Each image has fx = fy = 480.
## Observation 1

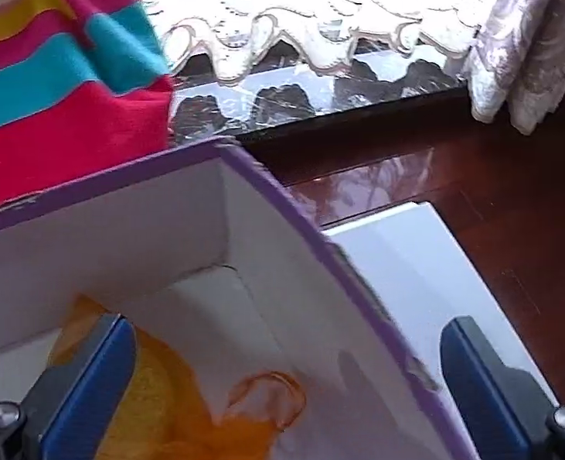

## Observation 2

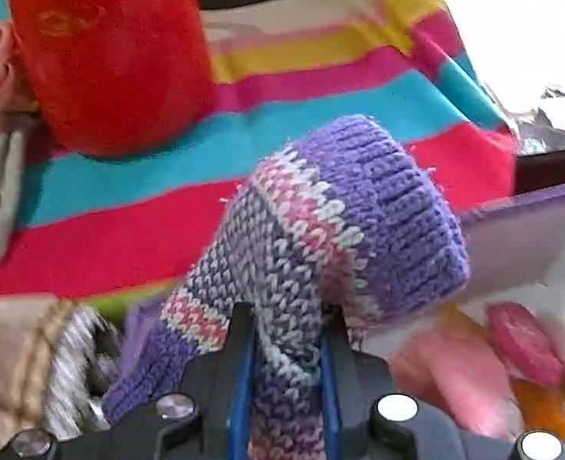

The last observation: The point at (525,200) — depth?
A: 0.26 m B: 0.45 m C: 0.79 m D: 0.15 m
A
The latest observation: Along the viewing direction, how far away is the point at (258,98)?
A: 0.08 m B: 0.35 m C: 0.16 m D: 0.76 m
B
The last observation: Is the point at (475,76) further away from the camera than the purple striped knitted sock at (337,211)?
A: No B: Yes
B
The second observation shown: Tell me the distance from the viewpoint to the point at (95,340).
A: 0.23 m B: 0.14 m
A
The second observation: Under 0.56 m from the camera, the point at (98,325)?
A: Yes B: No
A
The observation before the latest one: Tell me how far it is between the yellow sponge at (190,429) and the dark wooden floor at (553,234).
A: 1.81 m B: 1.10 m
B
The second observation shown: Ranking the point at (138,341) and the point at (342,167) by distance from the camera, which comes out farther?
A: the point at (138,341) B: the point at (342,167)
A
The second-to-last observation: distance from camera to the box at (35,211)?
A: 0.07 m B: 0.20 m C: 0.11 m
B
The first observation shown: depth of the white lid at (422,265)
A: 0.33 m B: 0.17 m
A
